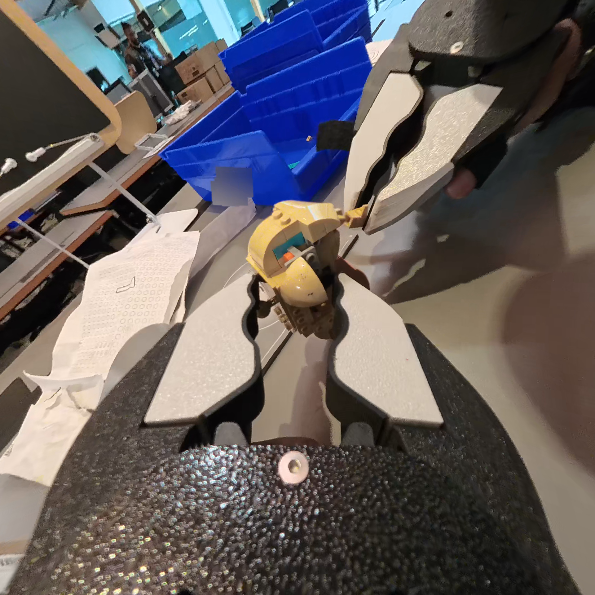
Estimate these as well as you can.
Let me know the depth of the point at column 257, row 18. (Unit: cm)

approximately 498.5 cm

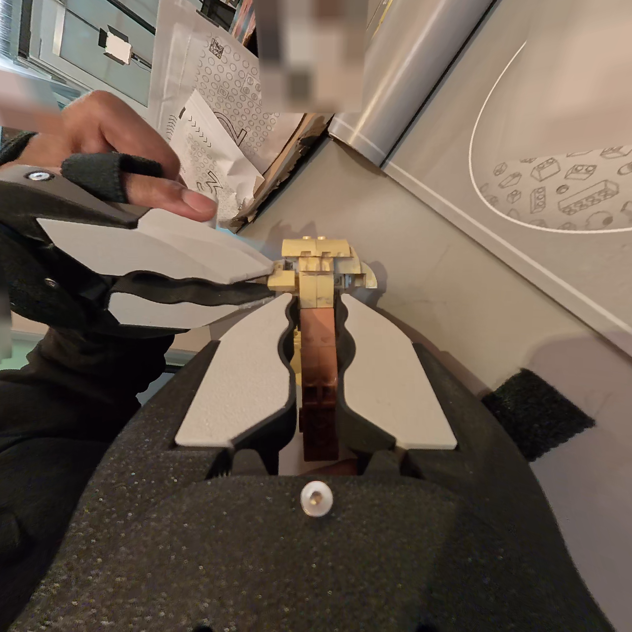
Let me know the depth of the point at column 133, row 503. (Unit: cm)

approximately 5.2 cm

